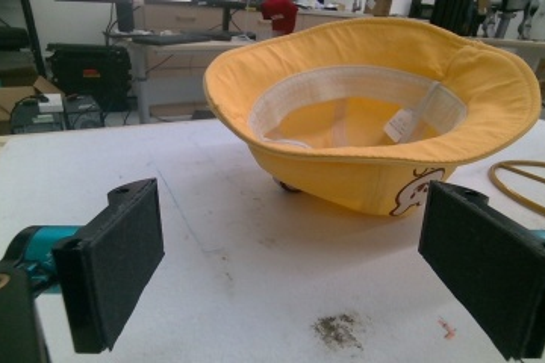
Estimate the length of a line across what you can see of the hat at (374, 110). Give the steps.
Actual size ≈ 18.9 cm
Endpoints: (219, 56), (493, 152)
Apparent size = √((493 - 219)² + (152 - 56)²) = 290 px
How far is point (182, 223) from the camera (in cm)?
22.9
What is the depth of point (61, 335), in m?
0.143
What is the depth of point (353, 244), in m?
0.220
